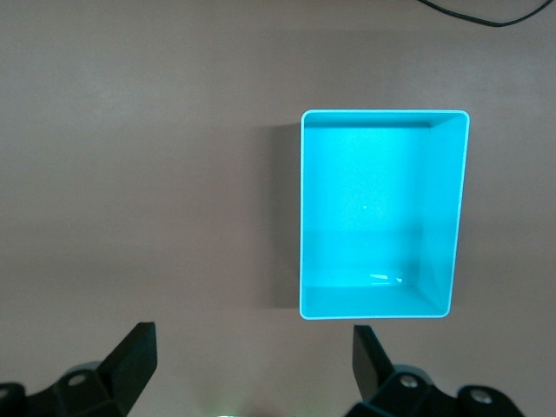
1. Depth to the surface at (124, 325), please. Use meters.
0.628 meters.
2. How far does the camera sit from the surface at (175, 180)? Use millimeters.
578 millimeters.
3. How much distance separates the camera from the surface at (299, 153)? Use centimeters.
57.3 centimeters.
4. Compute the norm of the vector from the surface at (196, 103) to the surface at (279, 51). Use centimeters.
15.9 centimeters.
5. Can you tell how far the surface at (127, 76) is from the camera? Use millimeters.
545 millimeters.
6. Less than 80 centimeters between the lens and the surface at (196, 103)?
Yes.
